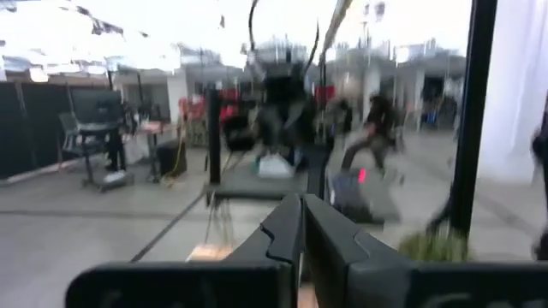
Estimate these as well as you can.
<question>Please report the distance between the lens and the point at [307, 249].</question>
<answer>It's about 0.09 meters away.</answer>
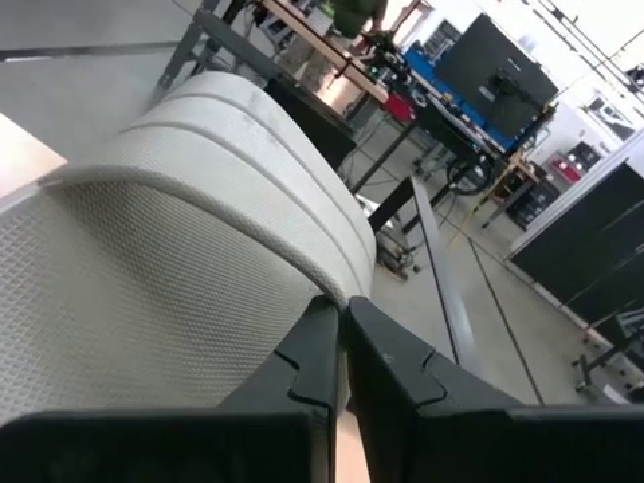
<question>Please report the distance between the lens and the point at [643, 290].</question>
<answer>It's about 5.11 meters away.</answer>
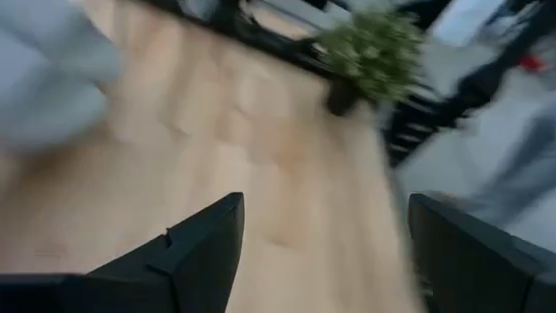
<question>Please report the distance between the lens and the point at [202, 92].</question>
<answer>It's about 0.55 meters away.</answer>
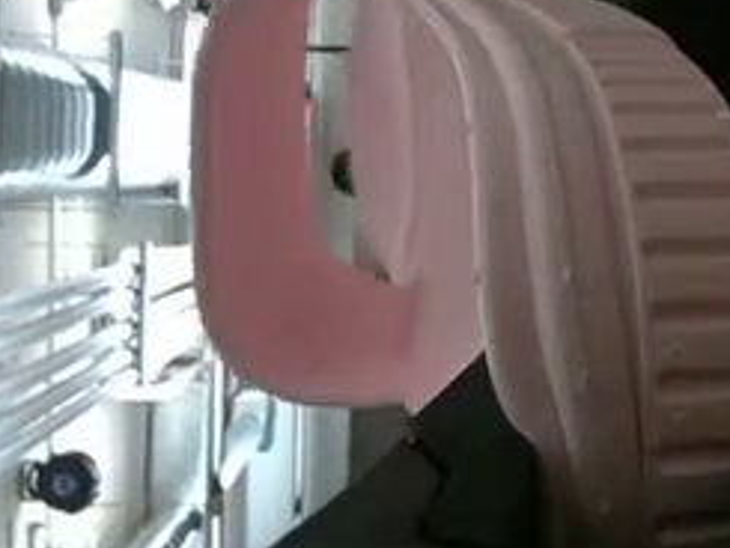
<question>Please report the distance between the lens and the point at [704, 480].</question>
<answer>It's about 0.07 meters away.</answer>
